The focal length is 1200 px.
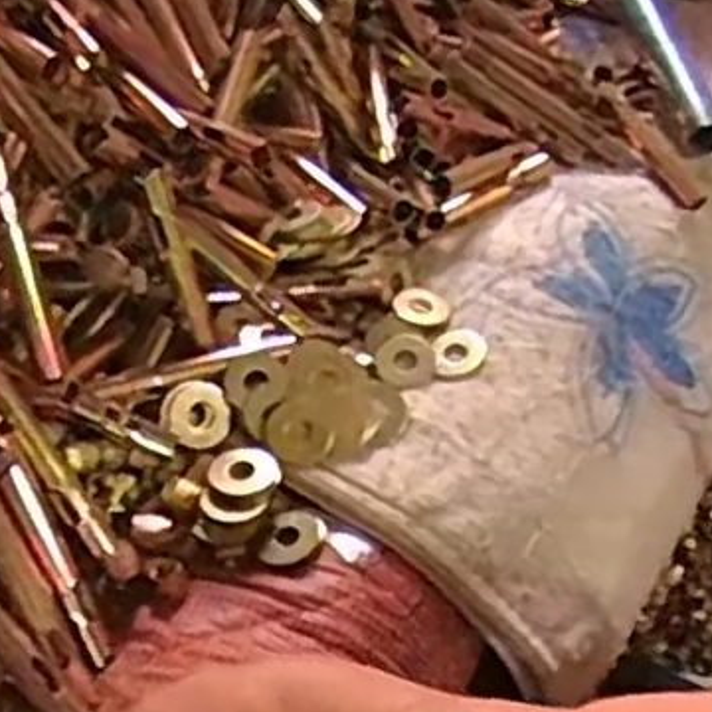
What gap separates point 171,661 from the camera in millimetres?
403

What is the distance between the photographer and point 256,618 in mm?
417

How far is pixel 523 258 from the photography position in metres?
0.536

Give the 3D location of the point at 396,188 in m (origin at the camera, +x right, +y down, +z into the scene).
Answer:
(0.019, -0.077, 0.550)

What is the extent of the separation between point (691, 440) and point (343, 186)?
0.638 ft

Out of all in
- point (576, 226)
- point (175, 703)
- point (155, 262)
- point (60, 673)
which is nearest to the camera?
point (175, 703)

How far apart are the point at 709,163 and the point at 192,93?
0.889ft

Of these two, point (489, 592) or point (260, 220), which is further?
point (260, 220)

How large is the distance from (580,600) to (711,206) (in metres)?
0.231

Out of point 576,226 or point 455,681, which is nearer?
point 455,681

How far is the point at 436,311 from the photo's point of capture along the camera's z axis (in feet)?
1.697

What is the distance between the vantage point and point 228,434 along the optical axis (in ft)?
1.507

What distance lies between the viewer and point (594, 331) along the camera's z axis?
0.514m

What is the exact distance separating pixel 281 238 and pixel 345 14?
14.2 cm

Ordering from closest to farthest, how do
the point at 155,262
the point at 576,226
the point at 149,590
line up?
the point at 149,590, the point at 155,262, the point at 576,226

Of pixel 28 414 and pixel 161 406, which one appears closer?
pixel 28 414

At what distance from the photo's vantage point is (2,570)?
1.291 ft

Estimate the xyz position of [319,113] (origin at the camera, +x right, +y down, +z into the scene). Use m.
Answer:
(-0.017, -0.115, 0.571)

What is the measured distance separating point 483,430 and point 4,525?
0.596ft

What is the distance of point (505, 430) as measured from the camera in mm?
472

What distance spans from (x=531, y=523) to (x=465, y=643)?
0.175 feet

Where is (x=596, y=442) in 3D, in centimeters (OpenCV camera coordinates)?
(9.9, 3.6, 48.8)

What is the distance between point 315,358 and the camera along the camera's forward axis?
0.466 meters
